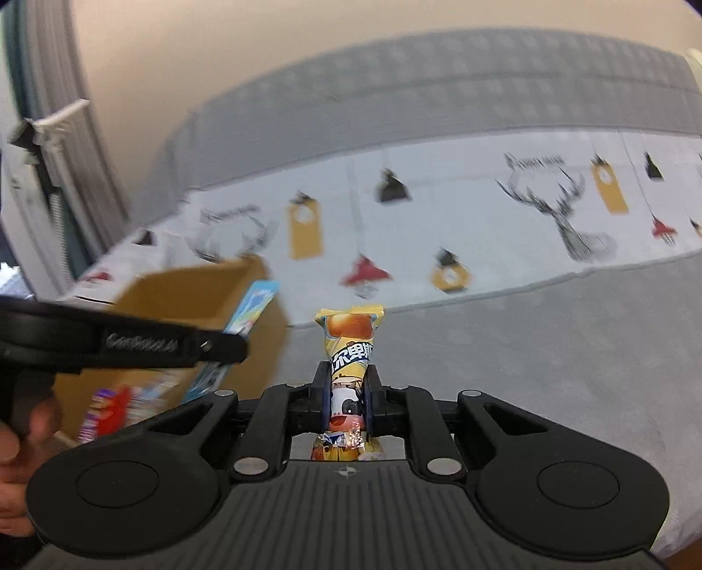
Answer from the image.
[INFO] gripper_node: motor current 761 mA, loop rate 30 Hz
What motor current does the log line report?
761 mA
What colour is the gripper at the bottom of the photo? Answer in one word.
Black
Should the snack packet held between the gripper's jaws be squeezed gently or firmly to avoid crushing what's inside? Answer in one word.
Gently
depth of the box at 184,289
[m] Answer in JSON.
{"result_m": 0.510}
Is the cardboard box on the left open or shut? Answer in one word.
Open
